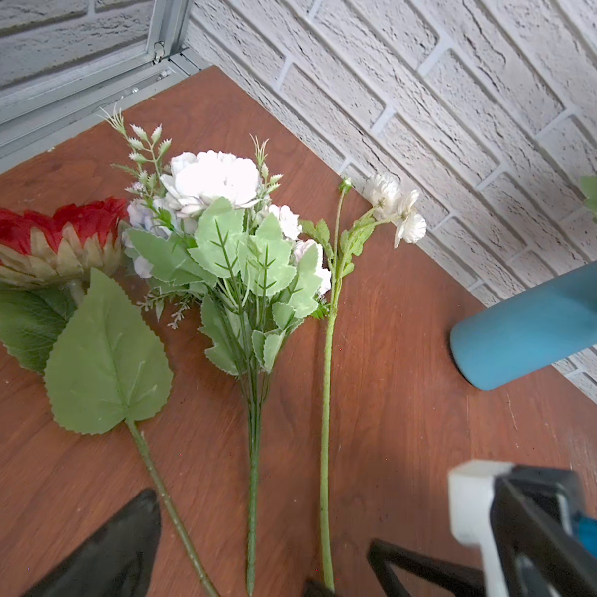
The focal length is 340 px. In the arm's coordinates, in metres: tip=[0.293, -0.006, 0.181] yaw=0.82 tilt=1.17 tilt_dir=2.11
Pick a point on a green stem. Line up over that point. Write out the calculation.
Green stem: pixel (132, 426)
Where the gripper would land: (176, 540)
Offset right in the image ≈ -0.044 m
Offset up in the image ≈ 0.056 m
Image right, in the arm's axes = (cos(yaw), sin(yaw)) = (cos(0.82), sin(0.82)) = (0.682, 0.731)
Image up, in the arm's axes = (-sin(yaw), cos(yaw)) = (-0.731, 0.682)
Move = offset right * image right + offset up * image up = -0.044 * (0.682, 0.731) + 0.056 * (-0.731, 0.682) = (-0.071, 0.006) m
Goal = tip + move = (0.293, -0.006) + (-0.071, 0.006) = (0.222, 0.000) m
Distance to move = sqrt((-0.071)^2 + 0.006^2) = 0.071 m
Already lined up (within 0.02 m)? 0.071 >= 0.02, so no
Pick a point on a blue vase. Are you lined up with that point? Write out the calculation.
Blue vase: pixel (576, 309)
Where the gripper would land: (176, 540)
Offset right in the image ≈ 0.333 m
Offset up in the image ≈ 0.197 m
Image right, in the arm's axes = (cos(yaw), sin(yaw)) = (cos(0.82), sin(0.82)) = (0.682, 0.731)
Image up, in the arm's axes = (-sin(yaw), cos(yaw)) = (-0.731, 0.682)
Move = offset right * image right + offset up * image up = 0.333 * (0.682, 0.731) + 0.197 * (-0.731, 0.682) = (0.083, 0.378) m
Goal = tip + move = (0.293, -0.006) + (0.083, 0.378) = (0.376, 0.372) m
Distance to move = sqrt(0.083^2 + 0.378^2) = 0.387 m
Lined up (within 0.02 m)? 0.387 >= 0.02, so no
